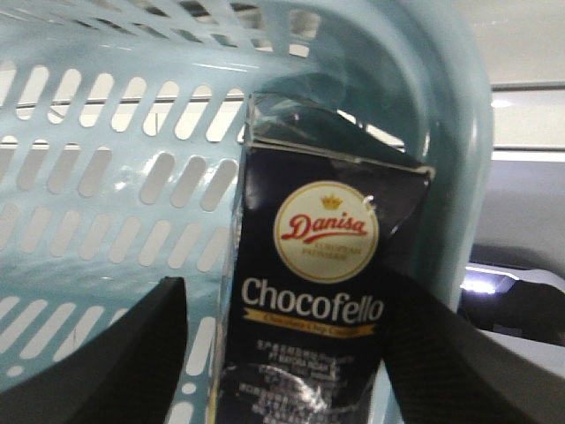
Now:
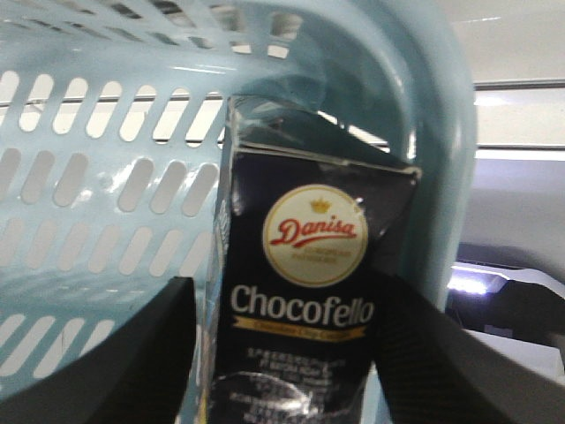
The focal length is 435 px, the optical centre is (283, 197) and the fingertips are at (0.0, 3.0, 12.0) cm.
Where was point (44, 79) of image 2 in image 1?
[73, 73]
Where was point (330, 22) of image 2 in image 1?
[349, 21]
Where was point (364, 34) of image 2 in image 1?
[382, 33]
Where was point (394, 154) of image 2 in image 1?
[409, 153]
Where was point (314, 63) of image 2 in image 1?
[335, 62]
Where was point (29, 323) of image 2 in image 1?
[51, 309]
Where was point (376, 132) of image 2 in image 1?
[394, 132]
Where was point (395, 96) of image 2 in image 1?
[412, 96]
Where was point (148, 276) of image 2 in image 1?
[167, 267]
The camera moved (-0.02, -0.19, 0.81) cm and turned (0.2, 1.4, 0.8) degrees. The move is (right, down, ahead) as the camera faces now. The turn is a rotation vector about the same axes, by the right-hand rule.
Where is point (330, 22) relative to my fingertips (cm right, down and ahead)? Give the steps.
In image 1: (349, 21)
Lens distortion: small
Corrected for the turn = (349, 21) rotated by (-0.2, -1.4, -0.8) degrees = (336, 23)
Disparity in x = 336 − 330 = 6 px, too small to triangulate
Depth ≈ 11.3 cm
Right of the camera = (x − centre x) × depth / focal length = (330 − 283) × 11.3 / 435 = 1.2 cm
Down from the camera = (y − centre y) × depth / focal length = (22 − 197) × 11.3 / 435 = -4.5 cm
Offset = (right, down, depth) − fingertips = (1.2, -4.5, 11.3) − (0.0, 3.0, 12.0) = (1.2, -7.5, -0.7) cm
Between the fingers? no
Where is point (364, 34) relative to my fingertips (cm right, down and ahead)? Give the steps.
In image 1: (382, 33)
Lens distortion: small
Corrected for the turn = (382, 33) rotated by (-0.2, -1.4, -0.8) degrees = (368, 34)
Disparity in x = 368 − 364 = 4 px, too small to triangulate
Depth ≈ 11.0 cm
Right of the camera = (x − centre x) × depth / focal length = (364 − 283) × 11.0 / 435 = 2.0 cm
Down from the camera = (y − centre y) × depth / focal length = (34 − 197) × 11.0 / 435 = -4.1 cm
Offset = (right, down, depth) − fingertips = (2.0, -4.1, 11.0) − (0.0, 3.0, 12.0) = (2.0, -7.1, -1.0) cm
Between the fingers? no
